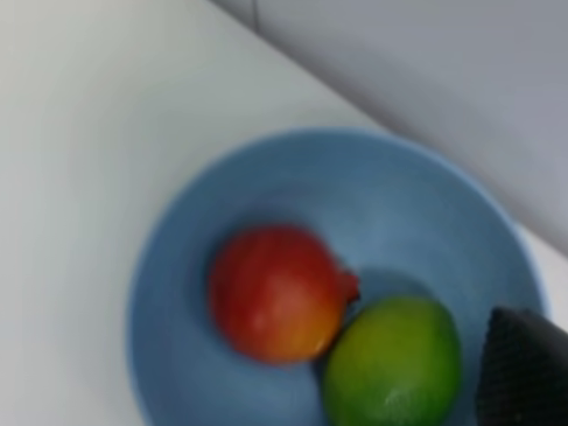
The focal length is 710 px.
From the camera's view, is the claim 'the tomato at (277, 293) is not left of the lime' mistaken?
Yes
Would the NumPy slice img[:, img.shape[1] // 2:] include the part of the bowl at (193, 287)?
No
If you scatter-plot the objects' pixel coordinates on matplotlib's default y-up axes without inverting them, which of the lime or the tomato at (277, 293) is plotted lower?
The tomato
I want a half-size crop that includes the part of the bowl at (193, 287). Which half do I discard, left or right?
Right
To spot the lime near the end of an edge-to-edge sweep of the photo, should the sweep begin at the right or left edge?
Left
